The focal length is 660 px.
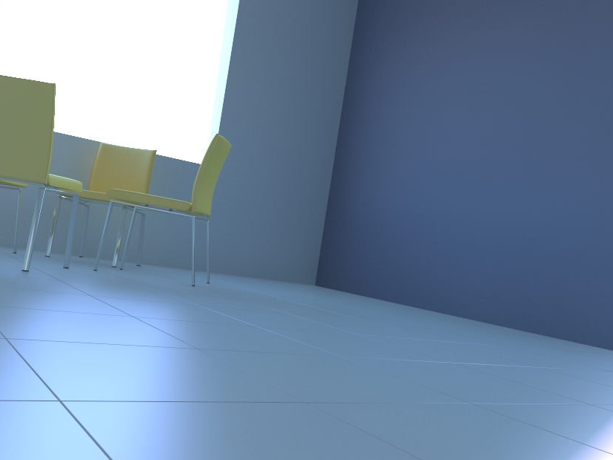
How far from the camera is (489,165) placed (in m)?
3.72

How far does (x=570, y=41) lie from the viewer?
3398mm

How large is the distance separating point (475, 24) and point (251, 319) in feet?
9.13

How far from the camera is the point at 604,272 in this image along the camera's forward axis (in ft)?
10.0

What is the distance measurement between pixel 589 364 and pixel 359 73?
319 cm

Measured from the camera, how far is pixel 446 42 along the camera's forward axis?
4.16m

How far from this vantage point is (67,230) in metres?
3.95

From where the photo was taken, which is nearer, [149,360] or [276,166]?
[149,360]

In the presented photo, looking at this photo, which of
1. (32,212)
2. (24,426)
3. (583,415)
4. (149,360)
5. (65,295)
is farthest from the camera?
(32,212)

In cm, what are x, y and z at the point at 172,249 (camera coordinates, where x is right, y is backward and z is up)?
(-88, -433, -13)

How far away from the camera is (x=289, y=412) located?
889 millimetres

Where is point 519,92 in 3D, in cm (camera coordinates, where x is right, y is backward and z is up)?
(117, -363, 75)

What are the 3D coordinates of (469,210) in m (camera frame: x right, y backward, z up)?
(0.94, -3.79, 0.11)

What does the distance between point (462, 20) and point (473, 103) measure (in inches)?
22.7

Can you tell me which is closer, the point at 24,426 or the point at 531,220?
the point at 24,426

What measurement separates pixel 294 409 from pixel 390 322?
178 cm

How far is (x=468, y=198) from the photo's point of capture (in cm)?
382

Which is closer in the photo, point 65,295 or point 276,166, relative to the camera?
point 65,295

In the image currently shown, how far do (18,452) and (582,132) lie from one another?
3.20 m

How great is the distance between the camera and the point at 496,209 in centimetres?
363

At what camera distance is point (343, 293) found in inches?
176

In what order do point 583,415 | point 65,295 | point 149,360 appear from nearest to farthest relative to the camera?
point 149,360
point 583,415
point 65,295

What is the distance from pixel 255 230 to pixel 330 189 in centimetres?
70
